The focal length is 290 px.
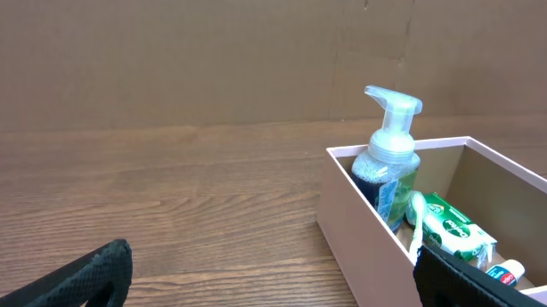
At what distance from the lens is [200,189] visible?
417 millimetres

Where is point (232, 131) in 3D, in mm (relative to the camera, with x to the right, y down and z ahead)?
(-82, -45, 590)

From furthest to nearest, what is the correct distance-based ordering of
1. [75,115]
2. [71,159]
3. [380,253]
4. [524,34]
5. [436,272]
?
1. [524,34]
2. [75,115]
3. [71,159]
4. [380,253]
5. [436,272]

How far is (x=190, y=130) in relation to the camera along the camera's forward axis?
0.590 m

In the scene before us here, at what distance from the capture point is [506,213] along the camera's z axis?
12.10 inches

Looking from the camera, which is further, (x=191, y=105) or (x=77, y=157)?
(x=191, y=105)

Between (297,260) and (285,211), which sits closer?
(297,260)

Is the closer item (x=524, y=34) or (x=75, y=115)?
(x=75, y=115)

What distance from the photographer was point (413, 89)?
644 mm

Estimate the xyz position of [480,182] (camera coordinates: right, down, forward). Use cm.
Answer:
(24.2, 3.4, 33.3)

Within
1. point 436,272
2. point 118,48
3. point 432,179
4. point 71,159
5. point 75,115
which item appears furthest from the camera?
point 75,115

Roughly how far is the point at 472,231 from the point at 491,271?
4.6 centimetres

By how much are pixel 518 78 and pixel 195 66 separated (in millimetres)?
735

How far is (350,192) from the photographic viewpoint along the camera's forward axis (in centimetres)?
26.2

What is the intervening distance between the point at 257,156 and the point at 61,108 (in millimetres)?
393

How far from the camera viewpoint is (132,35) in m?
0.508

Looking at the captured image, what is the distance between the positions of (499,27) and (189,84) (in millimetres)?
658

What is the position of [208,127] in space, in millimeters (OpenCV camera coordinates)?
(-134, -54, 601)

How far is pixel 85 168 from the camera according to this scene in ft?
1.505

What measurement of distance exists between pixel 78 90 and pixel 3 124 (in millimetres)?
165

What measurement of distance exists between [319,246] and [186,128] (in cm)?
38.9

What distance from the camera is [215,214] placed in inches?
14.55

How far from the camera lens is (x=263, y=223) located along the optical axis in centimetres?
35.6
